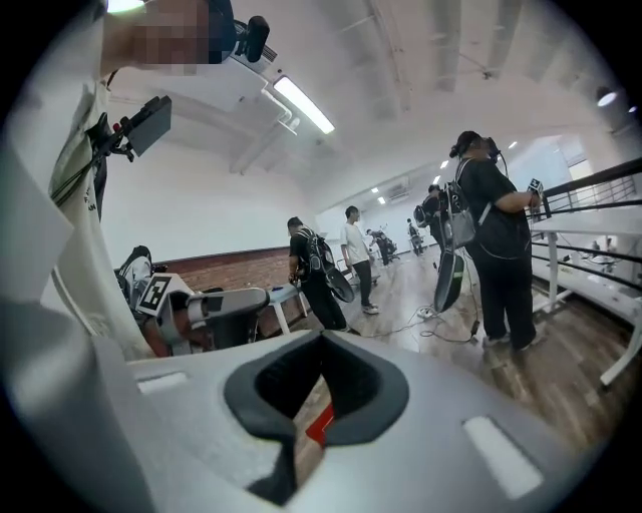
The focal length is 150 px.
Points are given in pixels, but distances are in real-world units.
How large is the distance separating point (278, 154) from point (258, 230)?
5.274ft

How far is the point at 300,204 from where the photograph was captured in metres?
3.634

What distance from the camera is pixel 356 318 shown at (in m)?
2.210

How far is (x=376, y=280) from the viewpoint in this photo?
383.8cm

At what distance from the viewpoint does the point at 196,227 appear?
163.9 centimetres

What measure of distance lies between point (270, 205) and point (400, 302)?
9.582ft

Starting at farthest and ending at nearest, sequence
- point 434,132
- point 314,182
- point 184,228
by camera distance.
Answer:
point 314,182, point 434,132, point 184,228

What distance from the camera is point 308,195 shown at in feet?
12.229

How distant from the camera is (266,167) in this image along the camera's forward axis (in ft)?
9.343

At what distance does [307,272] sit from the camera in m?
1.648

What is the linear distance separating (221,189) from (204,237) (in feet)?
2.860

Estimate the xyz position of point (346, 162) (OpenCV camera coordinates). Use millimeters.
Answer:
(537, -2095, 3093)

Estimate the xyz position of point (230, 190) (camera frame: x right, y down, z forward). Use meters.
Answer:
(-1.520, -1.064, 2.160)

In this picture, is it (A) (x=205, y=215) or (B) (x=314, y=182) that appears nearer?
(A) (x=205, y=215)

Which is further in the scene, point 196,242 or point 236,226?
point 236,226

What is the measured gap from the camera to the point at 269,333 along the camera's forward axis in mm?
2162

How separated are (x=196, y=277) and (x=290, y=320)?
1690 mm
